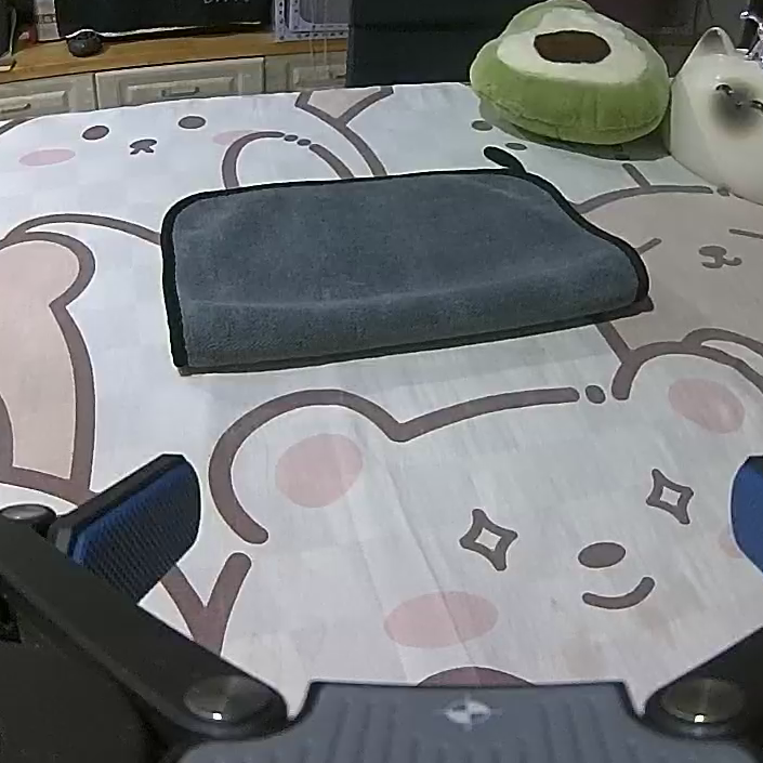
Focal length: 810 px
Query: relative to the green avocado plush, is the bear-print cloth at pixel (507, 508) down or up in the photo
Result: down
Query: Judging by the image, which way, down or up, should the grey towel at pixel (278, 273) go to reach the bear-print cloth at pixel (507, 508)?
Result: down
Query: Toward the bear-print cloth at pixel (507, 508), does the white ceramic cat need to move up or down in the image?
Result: down
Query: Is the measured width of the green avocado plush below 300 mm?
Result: yes
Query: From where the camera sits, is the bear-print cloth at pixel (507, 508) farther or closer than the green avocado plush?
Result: closer
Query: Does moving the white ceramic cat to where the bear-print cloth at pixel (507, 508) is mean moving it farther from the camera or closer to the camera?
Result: closer
